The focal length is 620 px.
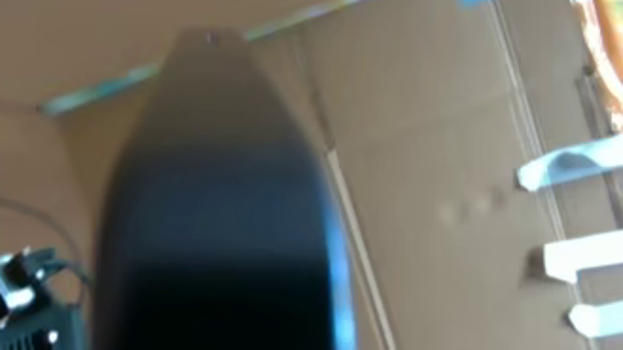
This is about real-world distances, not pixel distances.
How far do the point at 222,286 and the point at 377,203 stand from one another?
998 mm

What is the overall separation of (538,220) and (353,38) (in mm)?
414

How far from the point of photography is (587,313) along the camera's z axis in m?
1.032

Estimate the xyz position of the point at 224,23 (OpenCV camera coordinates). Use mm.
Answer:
(-131, -221, 920)

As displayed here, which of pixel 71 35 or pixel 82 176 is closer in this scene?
pixel 71 35

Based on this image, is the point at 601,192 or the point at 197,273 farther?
the point at 601,192

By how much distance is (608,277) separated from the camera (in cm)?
103.1

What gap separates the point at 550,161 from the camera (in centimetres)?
103.2

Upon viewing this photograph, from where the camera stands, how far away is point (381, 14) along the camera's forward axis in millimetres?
1035

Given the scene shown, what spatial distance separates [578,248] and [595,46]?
311 millimetres

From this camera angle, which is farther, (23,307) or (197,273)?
(23,307)

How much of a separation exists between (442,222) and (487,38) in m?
0.294

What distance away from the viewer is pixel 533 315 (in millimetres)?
1035

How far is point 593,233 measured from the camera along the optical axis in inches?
40.60

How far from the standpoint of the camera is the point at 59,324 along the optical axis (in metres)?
0.333

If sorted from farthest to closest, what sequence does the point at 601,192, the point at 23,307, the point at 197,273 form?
the point at 601,192
the point at 23,307
the point at 197,273

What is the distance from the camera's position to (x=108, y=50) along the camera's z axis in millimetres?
838

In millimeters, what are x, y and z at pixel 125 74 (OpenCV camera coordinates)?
(-301, -163, 983)

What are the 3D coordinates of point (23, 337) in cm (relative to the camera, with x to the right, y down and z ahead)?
(-15.9, 9.0, 31.5)

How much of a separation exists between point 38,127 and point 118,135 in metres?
0.138

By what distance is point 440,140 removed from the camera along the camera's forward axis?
1.036 meters

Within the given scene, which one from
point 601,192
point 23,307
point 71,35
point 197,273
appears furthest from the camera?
point 601,192

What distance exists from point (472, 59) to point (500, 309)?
40.2 cm
